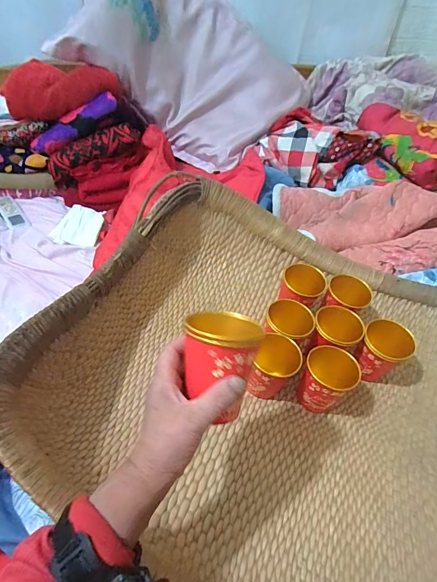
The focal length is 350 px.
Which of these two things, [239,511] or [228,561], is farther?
[239,511]

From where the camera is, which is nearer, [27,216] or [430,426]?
[430,426]

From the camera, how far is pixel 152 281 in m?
0.584

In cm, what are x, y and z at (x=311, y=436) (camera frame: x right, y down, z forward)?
(13.1, 21.0, 48.8)

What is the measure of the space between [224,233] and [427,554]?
1.794ft

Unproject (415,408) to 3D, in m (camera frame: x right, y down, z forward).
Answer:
(0.302, 0.183, 0.539)

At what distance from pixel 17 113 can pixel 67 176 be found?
22.1 centimetres

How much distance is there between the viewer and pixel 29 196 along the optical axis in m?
1.015

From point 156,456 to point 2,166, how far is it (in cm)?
101.4

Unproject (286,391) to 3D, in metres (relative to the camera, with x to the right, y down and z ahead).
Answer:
(0.105, 0.159, 0.535)

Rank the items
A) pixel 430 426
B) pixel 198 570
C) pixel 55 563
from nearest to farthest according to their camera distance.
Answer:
pixel 55 563
pixel 198 570
pixel 430 426

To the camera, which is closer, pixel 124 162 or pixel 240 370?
pixel 240 370

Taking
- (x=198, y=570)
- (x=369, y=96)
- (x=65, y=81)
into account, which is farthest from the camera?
(x=369, y=96)

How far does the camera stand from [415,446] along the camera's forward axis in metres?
0.494

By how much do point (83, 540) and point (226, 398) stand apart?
0.145 meters

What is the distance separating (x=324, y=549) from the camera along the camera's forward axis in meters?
0.389

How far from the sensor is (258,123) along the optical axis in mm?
1065

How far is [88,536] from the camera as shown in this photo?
23.0cm

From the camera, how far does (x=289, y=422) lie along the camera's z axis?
19.69 inches

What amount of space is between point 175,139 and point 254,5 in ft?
1.517

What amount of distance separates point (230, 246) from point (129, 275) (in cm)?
22.3

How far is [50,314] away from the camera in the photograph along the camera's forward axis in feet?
1.292

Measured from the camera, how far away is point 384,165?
100.1 centimetres
